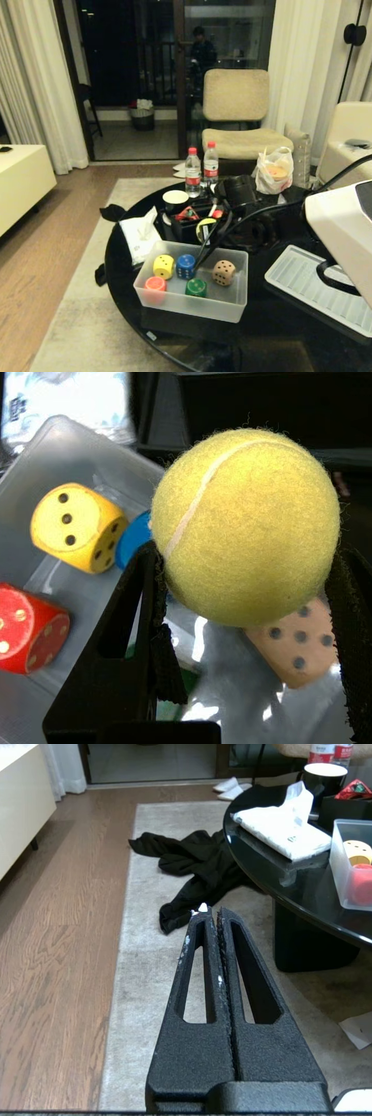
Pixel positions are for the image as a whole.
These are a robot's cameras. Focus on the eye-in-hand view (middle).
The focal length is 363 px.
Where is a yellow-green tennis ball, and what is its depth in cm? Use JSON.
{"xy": [244, 527], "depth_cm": 9.0}
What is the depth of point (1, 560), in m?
0.244
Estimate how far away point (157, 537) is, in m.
0.102
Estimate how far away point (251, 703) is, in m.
0.252
